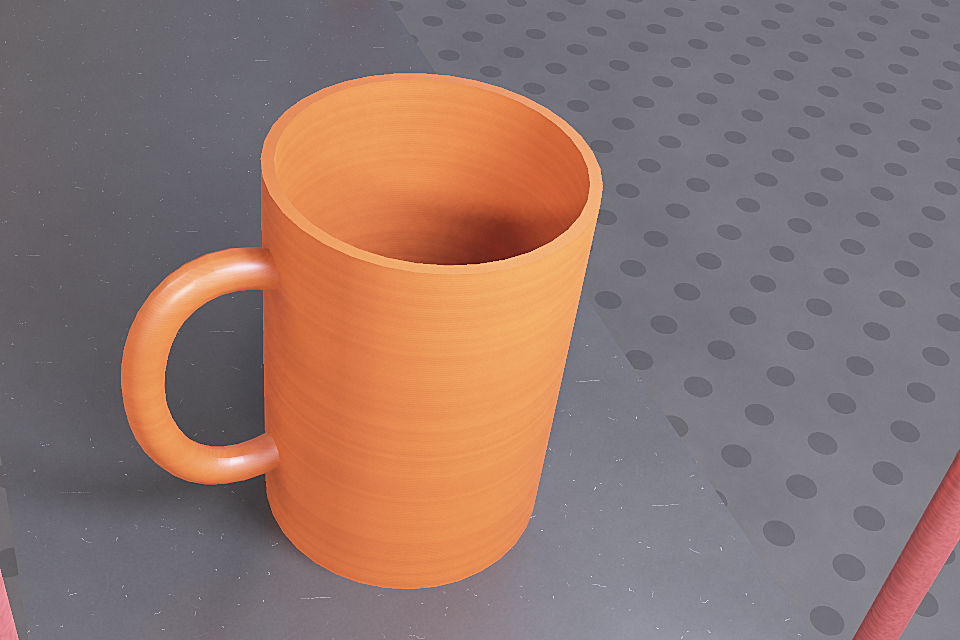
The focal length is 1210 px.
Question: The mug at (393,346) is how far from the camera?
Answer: Approximately 26.7 centimeters.

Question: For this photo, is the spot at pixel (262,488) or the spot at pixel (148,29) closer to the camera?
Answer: I'd say the spot at pixel (262,488).

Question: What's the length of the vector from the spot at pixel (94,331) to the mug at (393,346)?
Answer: 15.9 centimeters

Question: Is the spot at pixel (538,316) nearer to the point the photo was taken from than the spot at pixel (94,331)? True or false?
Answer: true

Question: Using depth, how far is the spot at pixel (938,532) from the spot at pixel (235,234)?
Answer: Estimated: 26.0 centimeters.

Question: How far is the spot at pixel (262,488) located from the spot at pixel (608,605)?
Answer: About 10.4 centimeters apart.

